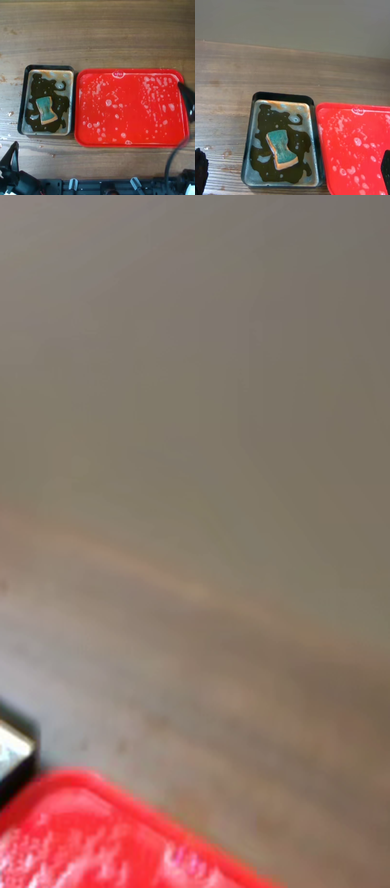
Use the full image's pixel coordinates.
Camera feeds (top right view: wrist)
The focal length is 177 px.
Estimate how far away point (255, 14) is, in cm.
66.7
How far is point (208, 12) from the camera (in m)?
0.646
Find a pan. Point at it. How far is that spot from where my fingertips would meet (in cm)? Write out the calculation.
Where the fingertips would meet: pixel (292, 160), depth ≈ 9.5 cm
Pan: pixel (305, 115), depth ≈ 54.2 cm
Forward = object depth - fingertip depth = 54.2 - 9.5 = 44.7 cm
Right of the fingertips ≈ 3.3 cm
Down from the fingertips ≈ 1.9 cm
Straight-line distance = √(forward² + right² + down²) = √(44.7² + 3.3² + 1.9²) = 44.9 cm
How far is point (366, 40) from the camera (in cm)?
79.2
